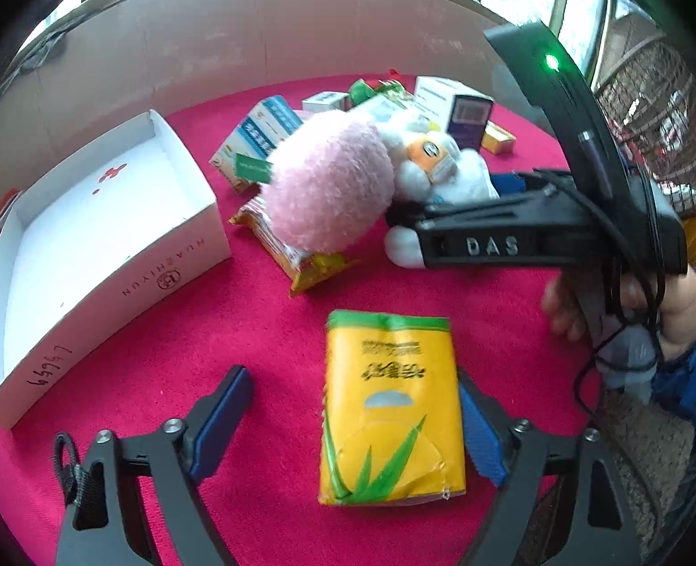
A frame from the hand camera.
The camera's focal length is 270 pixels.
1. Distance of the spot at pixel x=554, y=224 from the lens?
84 mm
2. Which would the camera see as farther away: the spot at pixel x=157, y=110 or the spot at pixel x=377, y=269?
The spot at pixel x=157, y=110
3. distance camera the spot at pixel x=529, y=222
92 mm
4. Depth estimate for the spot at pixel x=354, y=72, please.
477 mm
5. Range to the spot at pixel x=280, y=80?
416 mm
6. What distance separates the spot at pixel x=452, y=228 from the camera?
114 mm
